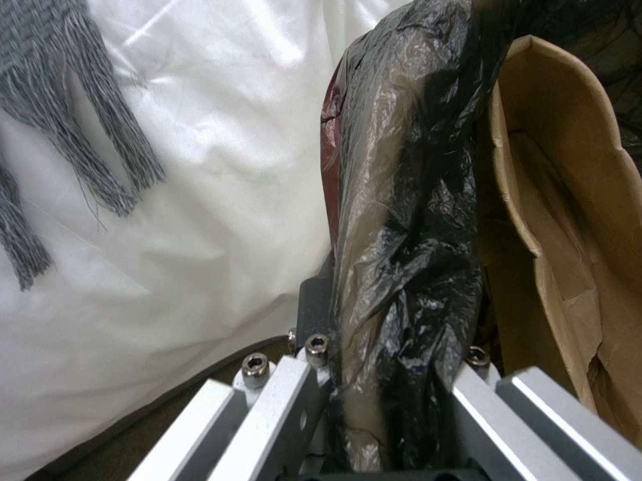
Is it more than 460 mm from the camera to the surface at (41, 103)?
no
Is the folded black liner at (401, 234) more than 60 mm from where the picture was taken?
yes
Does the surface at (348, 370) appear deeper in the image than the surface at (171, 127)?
no
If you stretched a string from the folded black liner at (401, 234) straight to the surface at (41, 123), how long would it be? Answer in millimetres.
249 mm
